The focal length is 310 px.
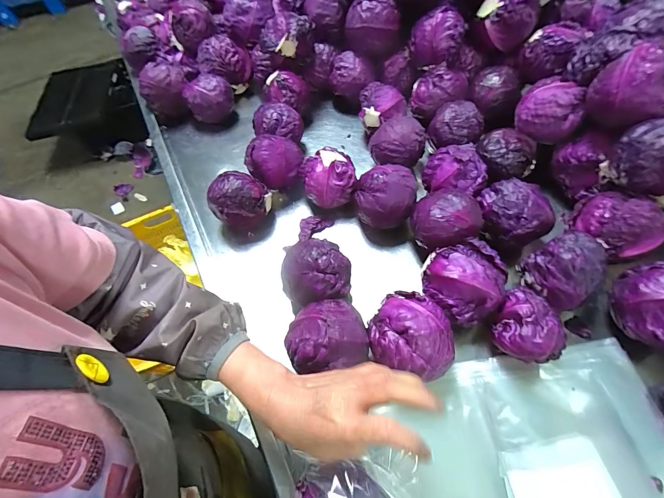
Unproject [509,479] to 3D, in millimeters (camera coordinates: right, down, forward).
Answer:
(203, 262, 355)

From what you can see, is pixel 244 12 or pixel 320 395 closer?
pixel 320 395

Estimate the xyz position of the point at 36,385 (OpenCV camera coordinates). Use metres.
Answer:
(-0.163, 0.075, 0.172)

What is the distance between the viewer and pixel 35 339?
185 millimetres

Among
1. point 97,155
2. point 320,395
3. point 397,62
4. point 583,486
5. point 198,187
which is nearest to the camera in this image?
point 320,395

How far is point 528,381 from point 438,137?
0.44 metres

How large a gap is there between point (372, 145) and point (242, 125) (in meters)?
0.35

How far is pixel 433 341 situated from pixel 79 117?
7.335 feet

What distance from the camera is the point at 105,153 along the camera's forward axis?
1841mm

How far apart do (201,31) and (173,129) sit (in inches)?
9.69

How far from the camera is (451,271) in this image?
40.6 cm

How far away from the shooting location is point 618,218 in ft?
1.42

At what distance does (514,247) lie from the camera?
0.49 metres

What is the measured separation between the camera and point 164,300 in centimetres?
28.9

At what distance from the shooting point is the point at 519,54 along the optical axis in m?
0.64

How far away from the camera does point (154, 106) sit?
0.72m

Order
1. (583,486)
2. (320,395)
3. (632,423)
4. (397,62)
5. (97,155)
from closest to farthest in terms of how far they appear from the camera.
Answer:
(320,395), (583,486), (632,423), (397,62), (97,155)

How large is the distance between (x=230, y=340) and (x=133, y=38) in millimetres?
857

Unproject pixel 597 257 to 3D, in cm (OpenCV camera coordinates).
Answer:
(33.9, 1.1, 39.8)

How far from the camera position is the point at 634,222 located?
42.0 cm

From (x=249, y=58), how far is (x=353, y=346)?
73.3 centimetres

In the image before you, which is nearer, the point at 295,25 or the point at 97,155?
the point at 295,25

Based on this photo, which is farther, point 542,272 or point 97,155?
point 97,155
